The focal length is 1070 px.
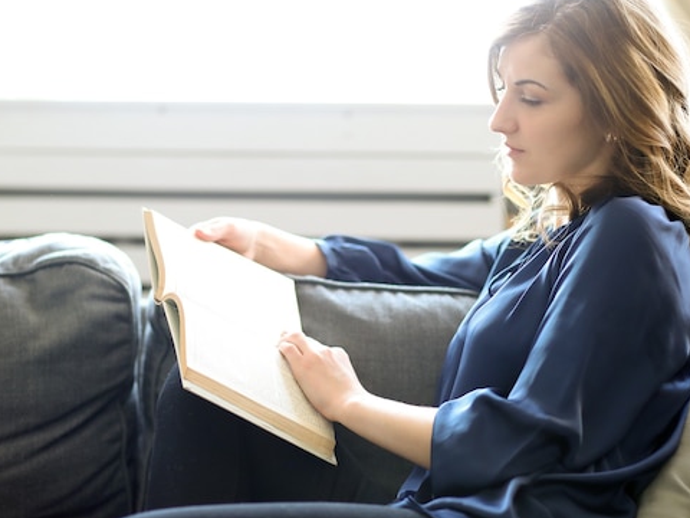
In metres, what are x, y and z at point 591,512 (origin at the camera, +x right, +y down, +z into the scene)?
(0.26, 0.27, 1.13)

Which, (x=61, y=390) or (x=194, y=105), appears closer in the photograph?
(x=61, y=390)

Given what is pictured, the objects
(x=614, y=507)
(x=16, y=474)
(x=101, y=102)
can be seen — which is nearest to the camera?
(x=614, y=507)

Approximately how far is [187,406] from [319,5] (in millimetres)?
1422

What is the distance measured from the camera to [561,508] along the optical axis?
3.62 feet

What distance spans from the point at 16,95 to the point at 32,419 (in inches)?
47.1

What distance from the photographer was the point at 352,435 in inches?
57.4

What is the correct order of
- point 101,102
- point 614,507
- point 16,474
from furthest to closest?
point 101,102, point 16,474, point 614,507

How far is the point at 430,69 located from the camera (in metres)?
2.55

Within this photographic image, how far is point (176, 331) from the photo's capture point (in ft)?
4.09

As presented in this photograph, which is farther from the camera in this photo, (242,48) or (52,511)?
(242,48)

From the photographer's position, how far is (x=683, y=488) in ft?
3.75

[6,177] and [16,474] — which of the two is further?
[6,177]

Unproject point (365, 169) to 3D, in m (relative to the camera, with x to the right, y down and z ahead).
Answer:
(0.05, -0.20, 2.41)

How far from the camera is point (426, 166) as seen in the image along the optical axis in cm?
242

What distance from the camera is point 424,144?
2.41 meters

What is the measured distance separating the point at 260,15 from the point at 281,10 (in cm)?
5

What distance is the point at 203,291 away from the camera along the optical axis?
51.9 inches

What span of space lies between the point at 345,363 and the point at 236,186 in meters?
1.12

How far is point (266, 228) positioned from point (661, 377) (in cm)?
67

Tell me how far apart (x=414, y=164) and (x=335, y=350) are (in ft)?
3.70

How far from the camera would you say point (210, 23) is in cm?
250

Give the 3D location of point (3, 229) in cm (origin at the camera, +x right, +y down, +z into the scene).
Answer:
(-78, -7, 243)
